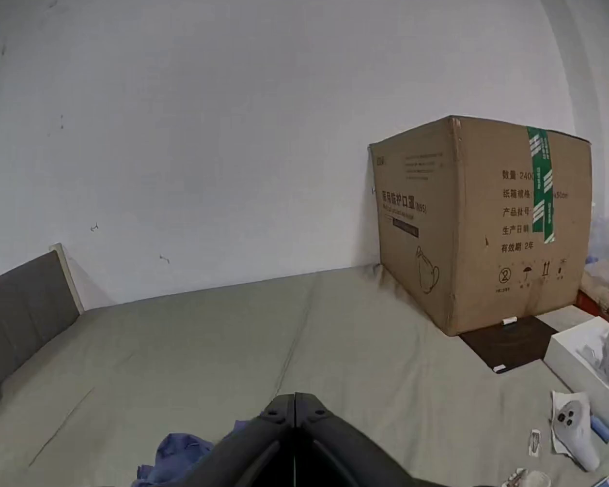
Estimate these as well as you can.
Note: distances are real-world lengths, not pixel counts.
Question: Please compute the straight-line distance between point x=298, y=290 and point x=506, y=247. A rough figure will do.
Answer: 684 mm

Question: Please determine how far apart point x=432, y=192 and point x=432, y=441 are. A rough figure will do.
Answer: 525 mm

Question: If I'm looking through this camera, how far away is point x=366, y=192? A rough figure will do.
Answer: 1101 mm

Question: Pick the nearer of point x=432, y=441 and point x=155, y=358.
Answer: point x=432, y=441

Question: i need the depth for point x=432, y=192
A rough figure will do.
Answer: 613 mm

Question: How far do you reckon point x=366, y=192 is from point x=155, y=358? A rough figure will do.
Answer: 959 mm

